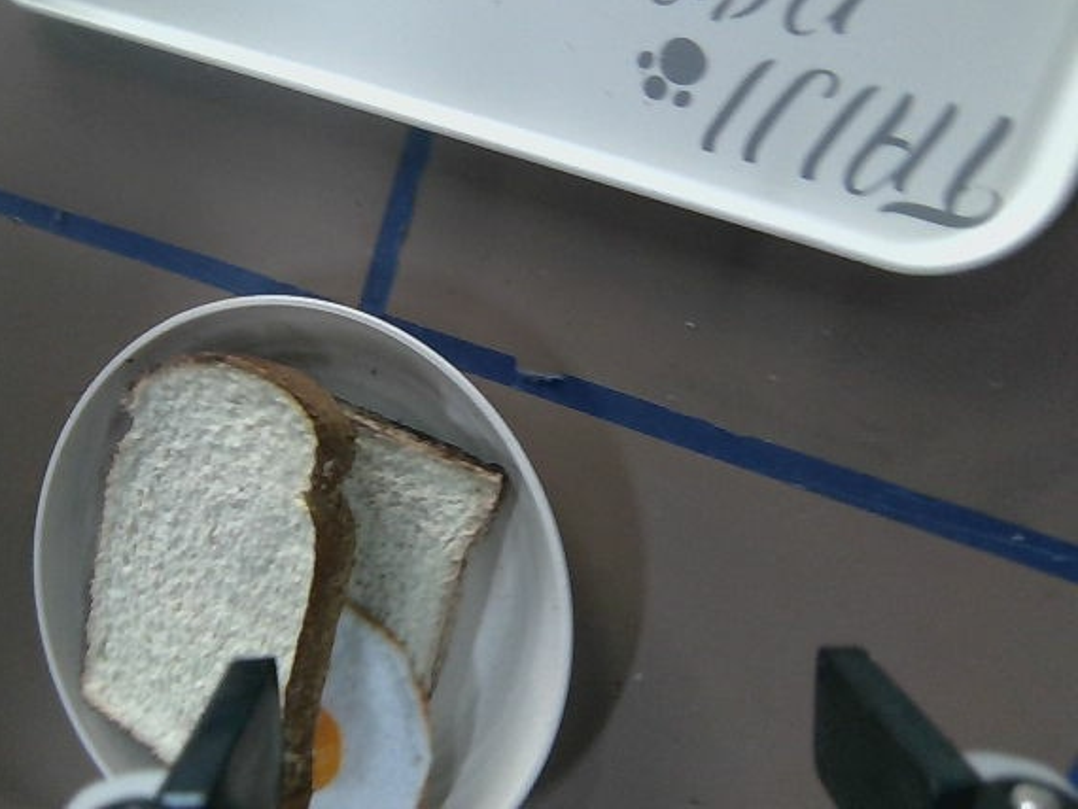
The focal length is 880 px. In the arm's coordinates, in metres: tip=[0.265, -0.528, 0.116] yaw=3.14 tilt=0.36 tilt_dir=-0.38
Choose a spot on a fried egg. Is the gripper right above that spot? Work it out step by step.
Fried egg: at (373, 732)
Going straight down, the gripper lands at: (644, 545)
Error right in the picture ≈ -0.084 m
Error up in the picture ≈ -0.058 m
Picture right, in the arm's axes = (cos(yaw), sin(yaw)) = (cos(3.14), sin(3.14)) = (-1.000, 0.002)
Picture up, in the arm's axes = (-sin(yaw), cos(yaw)) = (-0.002, -1.000)
Move = error right * picture right + error up * picture up = -0.084 * (-1.000, 0.002) + (-0.058) * (-0.002, -1.000) = (0.084, 0.058) m
Target = tip + move = (0.265, -0.528) + (0.084, 0.058) = (0.349, -0.470) m
Length of the move = sqrt(0.084^2 + 0.058^2) = 0.102 m
Lined up (within 0.02 m)? 0.102 >= 0.02, so no
